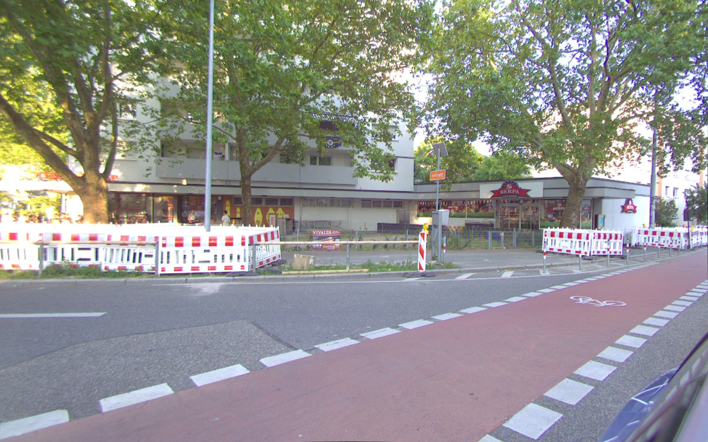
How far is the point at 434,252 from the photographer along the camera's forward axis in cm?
1498

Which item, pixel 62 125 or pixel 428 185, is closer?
pixel 62 125

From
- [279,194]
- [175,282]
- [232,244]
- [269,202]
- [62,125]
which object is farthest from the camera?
[269,202]

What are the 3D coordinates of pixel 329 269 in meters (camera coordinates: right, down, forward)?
(-0.53, 1.38, 9.94)

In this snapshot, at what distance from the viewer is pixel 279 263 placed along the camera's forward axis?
11.0 metres

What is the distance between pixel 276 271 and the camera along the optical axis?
31.7ft

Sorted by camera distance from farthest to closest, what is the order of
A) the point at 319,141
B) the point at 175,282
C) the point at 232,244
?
the point at 319,141 > the point at 232,244 > the point at 175,282

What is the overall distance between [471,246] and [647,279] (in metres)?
8.30

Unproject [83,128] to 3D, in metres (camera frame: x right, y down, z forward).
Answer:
(-11.50, -3.68, 15.82)

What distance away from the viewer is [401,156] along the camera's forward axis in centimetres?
3212

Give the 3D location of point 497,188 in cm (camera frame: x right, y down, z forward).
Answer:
(1062, -200, 2626)

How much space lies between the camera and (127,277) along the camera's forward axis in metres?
8.47

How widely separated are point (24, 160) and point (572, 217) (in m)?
41.8

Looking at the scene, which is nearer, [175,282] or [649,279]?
[175,282]

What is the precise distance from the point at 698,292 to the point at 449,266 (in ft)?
17.9

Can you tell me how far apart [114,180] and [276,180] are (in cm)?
1125

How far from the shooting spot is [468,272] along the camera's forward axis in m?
10.4

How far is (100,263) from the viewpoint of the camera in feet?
29.9

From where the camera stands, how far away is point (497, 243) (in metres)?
19.1

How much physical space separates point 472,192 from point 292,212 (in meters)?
14.0

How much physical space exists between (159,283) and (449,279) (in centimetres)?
684

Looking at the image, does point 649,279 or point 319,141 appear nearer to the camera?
point 649,279

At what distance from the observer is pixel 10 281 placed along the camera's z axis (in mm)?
8030
